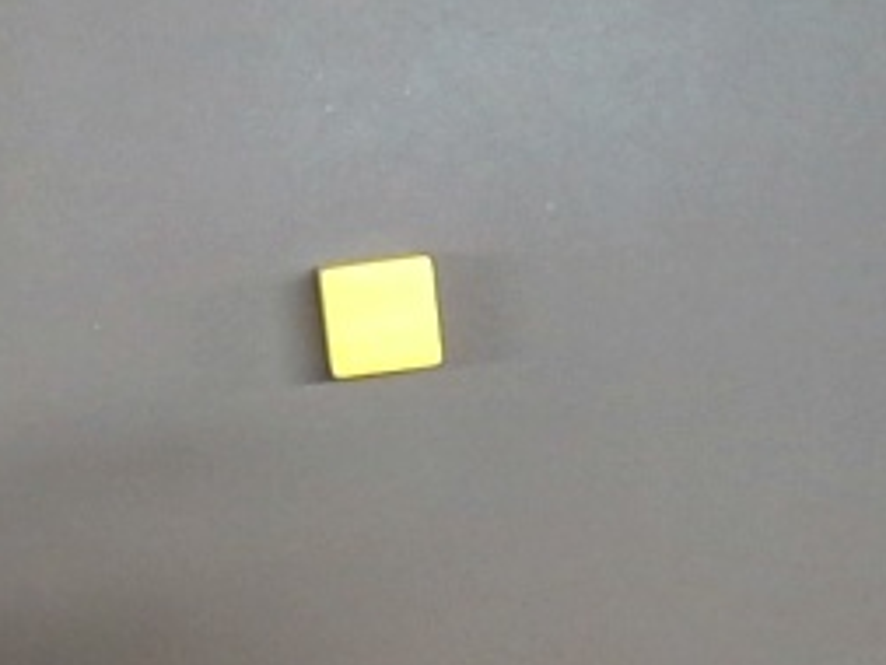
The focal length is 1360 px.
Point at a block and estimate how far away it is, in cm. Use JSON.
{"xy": [376, 313], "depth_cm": 63.1}
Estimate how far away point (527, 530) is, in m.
0.676
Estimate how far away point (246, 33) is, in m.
0.638
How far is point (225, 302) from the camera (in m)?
0.659
